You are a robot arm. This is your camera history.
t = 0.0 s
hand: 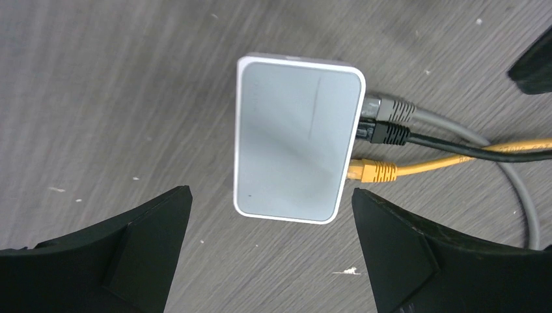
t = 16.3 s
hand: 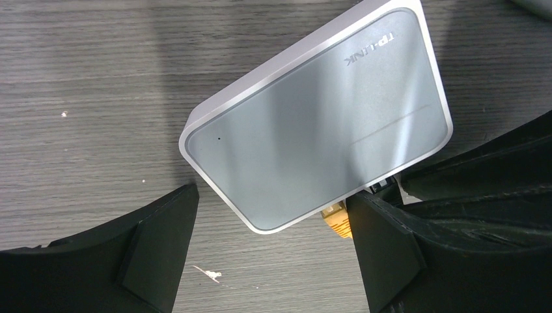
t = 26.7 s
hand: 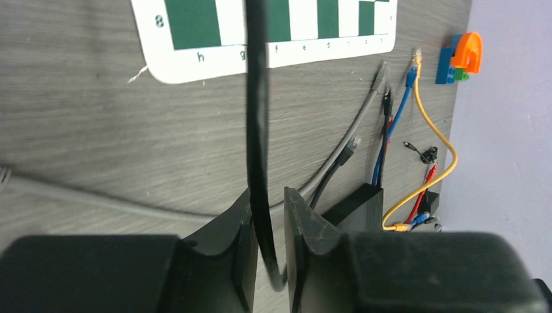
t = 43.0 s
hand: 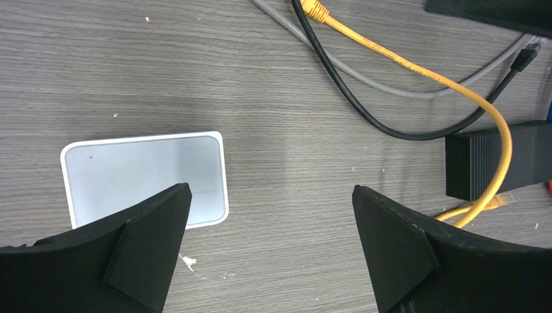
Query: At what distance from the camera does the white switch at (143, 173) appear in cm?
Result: About 19.2 cm
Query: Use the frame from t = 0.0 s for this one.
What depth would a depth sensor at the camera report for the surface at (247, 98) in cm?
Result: About 15.6 cm
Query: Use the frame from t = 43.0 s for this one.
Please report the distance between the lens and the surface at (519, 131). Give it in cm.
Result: About 29.1 cm
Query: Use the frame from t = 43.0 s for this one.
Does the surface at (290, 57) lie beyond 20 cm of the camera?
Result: Yes
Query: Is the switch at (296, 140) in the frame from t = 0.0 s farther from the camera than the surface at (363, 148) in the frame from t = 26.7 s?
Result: No
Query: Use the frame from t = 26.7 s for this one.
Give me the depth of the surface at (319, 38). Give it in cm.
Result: About 27.5 cm
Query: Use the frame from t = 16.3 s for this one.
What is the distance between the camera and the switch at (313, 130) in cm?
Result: About 11.3 cm
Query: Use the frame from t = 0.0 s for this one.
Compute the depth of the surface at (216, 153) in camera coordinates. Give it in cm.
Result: About 19.6 cm
